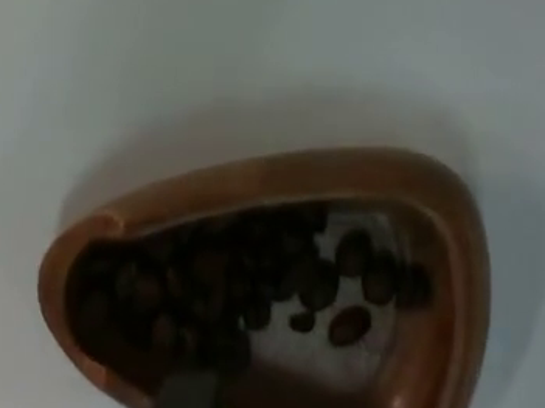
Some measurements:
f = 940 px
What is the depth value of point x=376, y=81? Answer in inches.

8.4 inches.

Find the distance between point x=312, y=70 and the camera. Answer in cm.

21.5 centimetres.

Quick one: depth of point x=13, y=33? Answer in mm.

215 millimetres.

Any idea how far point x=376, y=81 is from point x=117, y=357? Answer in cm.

8.5 centimetres.

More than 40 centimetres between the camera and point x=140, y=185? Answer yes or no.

No.

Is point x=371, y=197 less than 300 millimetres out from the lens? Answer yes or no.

Yes.

